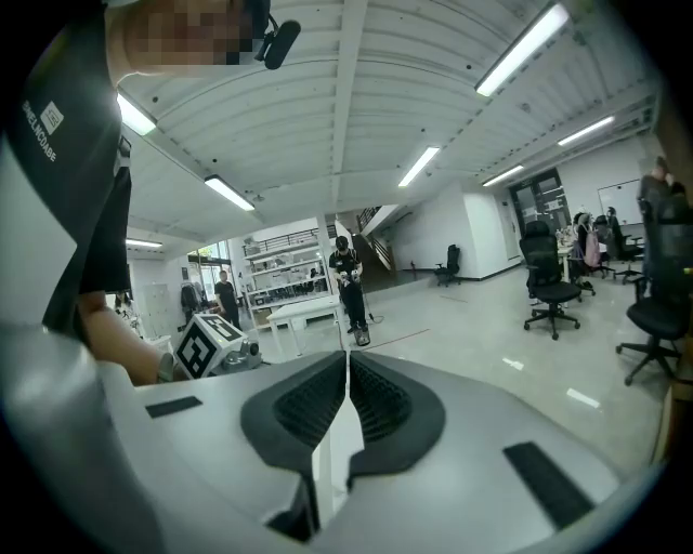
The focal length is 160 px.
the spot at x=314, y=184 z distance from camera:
293 cm.
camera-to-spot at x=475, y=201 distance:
351 cm.
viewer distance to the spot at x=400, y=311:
308 cm.
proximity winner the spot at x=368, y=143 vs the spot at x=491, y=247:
The spot at x=368, y=143.
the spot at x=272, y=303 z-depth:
353 cm.
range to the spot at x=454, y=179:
347 cm.
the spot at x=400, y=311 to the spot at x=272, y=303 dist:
283 cm.
